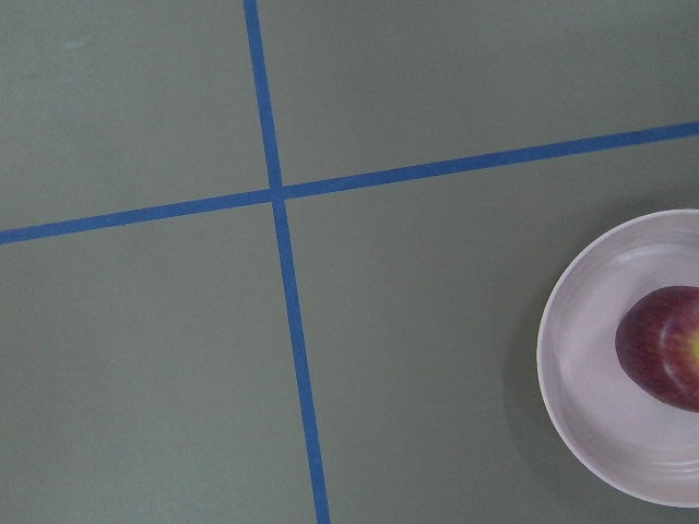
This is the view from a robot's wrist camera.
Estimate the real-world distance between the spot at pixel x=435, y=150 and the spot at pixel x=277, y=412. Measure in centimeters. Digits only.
23.3
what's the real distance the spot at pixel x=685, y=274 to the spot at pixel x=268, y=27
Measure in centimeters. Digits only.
35.9
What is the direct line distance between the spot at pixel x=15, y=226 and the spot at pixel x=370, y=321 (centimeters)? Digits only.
29.6
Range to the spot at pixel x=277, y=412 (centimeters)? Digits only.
38.9
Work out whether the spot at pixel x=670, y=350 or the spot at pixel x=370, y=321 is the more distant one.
spot at pixel x=370, y=321
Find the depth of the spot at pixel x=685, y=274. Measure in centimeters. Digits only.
36.0
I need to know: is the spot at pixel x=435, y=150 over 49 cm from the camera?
No
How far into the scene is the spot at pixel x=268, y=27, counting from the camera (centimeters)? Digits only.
39.2
